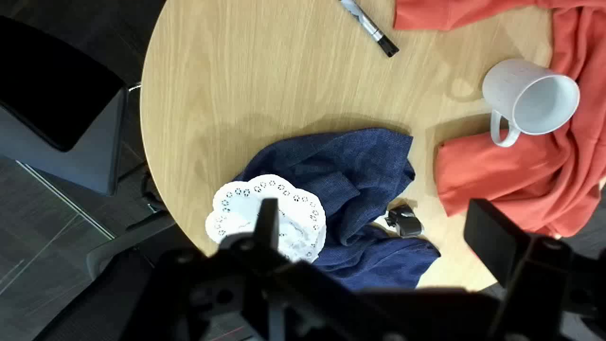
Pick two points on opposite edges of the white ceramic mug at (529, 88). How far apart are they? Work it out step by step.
Real size ≈ 11.4 cm
Edge pixels: (524, 60), (539, 134)
Size in the image = √((539 - 524)² + (134 - 60)²) = 76 px
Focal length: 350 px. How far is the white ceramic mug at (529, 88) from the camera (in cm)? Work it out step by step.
Distance = focal length · real size / size in the image = 350 · 11.4 / 76 = 52.5 cm
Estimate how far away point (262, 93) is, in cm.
61.6
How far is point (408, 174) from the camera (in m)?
0.680
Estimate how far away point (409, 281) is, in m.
0.801
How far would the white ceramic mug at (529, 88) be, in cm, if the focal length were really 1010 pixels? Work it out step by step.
Distance = focal length · real size / size in the image = 1010 · 11.4 / 76 = 151.5 cm
